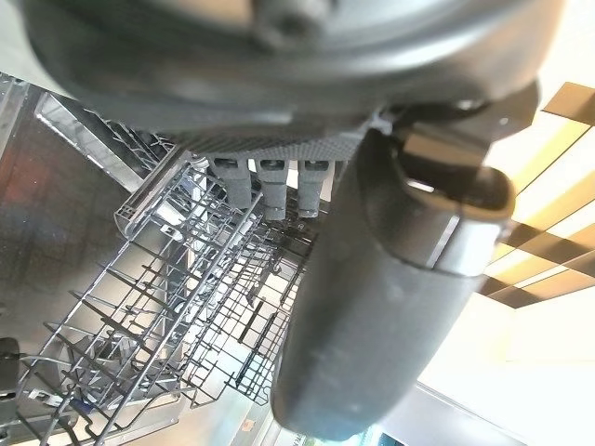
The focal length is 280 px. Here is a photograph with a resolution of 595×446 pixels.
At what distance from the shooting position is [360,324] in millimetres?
62

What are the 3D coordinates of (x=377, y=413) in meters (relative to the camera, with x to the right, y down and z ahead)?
(0.019, 0.050, 0.080)

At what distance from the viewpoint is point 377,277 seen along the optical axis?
56 millimetres

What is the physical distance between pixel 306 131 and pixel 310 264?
0.032 meters

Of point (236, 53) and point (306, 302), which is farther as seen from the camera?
point (306, 302)

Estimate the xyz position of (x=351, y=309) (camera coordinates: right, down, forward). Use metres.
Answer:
(0.009, 0.016, 0.062)

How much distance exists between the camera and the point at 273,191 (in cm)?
15.6

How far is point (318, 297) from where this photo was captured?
68 millimetres

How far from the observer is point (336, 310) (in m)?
0.064

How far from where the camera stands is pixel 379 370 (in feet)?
0.226

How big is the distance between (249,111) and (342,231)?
0.032 m

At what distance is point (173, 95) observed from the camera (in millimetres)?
55

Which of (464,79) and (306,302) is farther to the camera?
(306,302)

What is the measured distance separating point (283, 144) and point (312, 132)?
0.071ft

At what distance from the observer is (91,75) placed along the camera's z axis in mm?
50

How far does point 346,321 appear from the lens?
63 mm

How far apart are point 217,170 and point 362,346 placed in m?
0.102

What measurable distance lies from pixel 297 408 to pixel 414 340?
1.71 inches

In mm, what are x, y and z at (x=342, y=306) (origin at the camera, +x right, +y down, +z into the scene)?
(7, 16, 63)
